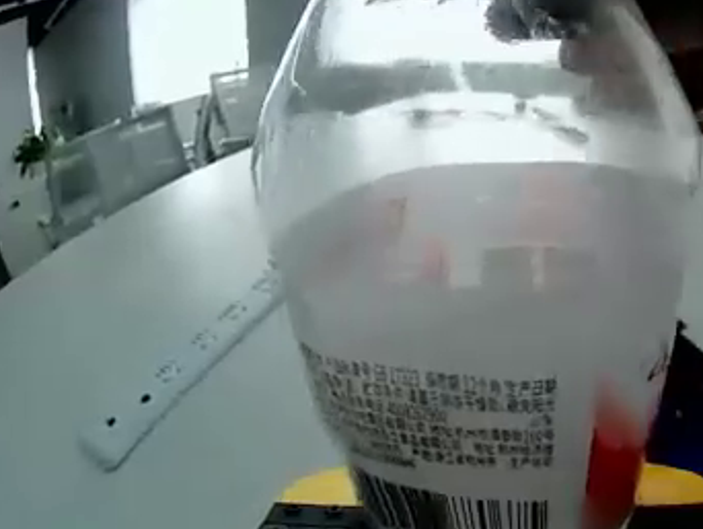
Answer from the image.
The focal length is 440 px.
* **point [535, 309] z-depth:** 45 mm.
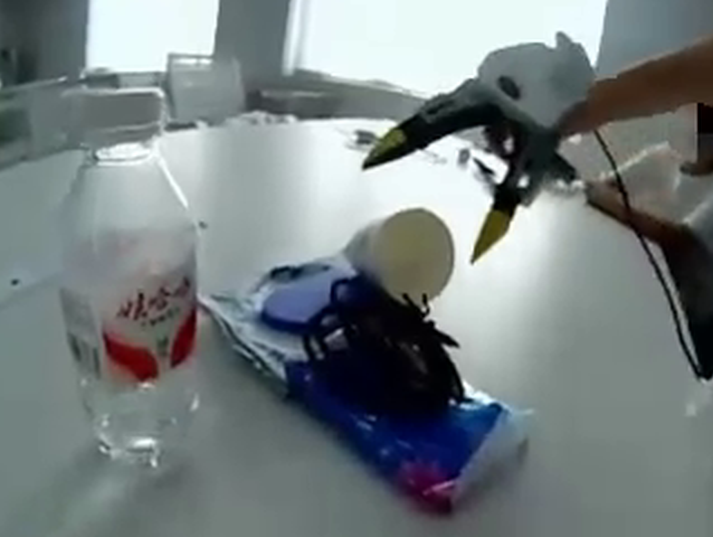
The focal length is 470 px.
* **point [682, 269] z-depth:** 983 mm.
